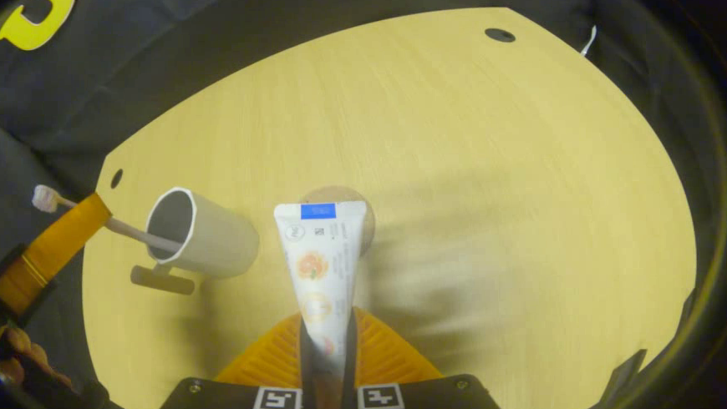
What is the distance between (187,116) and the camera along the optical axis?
1.414 feet

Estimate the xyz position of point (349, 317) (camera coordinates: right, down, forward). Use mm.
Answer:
(-5, 62, 120)

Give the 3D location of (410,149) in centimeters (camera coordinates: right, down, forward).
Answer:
(5.3, -6.8, 28.7)

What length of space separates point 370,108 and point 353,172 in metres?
0.105

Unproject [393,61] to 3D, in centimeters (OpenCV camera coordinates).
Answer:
(5.2, -24.4, 35.3)

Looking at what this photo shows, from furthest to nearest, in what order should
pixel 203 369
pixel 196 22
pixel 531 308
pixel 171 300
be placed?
pixel 196 22, pixel 171 300, pixel 203 369, pixel 531 308

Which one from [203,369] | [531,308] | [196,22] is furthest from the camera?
[196,22]

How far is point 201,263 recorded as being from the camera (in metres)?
0.204

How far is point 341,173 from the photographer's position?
0.295m

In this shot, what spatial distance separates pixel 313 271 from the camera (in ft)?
0.361

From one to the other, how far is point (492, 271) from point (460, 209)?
0.073 meters

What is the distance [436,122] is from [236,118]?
0.309 meters

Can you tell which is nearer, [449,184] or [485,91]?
[449,184]

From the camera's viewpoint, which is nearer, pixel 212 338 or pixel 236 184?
pixel 212 338

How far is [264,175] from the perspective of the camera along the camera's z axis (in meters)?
0.318

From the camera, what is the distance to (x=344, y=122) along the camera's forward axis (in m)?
0.324

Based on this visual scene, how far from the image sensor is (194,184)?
0.342m

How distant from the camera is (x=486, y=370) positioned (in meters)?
0.181

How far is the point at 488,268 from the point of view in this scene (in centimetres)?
22.2

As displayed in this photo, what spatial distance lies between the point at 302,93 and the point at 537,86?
347 millimetres

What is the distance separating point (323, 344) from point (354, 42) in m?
0.490

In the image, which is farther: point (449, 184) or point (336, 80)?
point (336, 80)

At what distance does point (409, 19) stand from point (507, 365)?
1.973 feet
